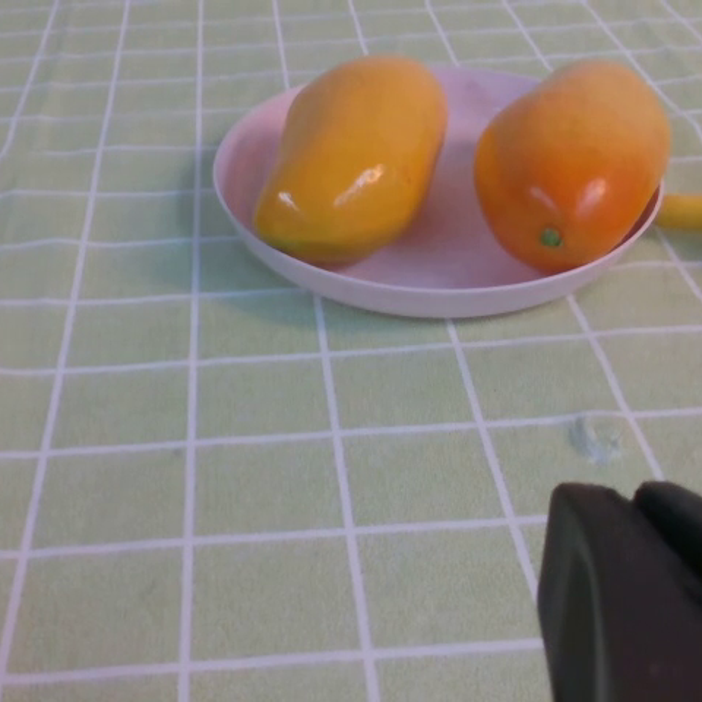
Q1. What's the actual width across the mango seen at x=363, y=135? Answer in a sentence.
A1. Measured across, the mango seen at x=363, y=135 comes to 2.5 in.

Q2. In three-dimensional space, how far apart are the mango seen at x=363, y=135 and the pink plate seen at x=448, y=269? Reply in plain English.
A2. Straight-line distance, the mango seen at x=363, y=135 to the pink plate seen at x=448, y=269: 2.5 in.

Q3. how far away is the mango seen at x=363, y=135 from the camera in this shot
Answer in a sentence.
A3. The mango seen at x=363, y=135 lies at roughly 13.2 in from the camera.

